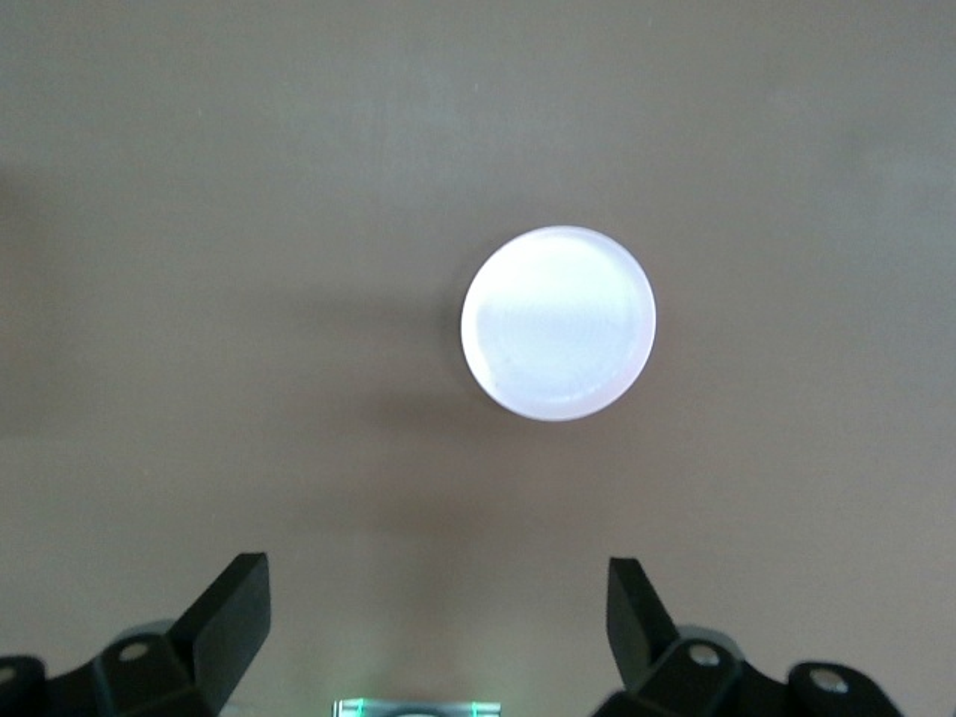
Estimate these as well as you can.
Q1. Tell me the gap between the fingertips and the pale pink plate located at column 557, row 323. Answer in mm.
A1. about 419 mm

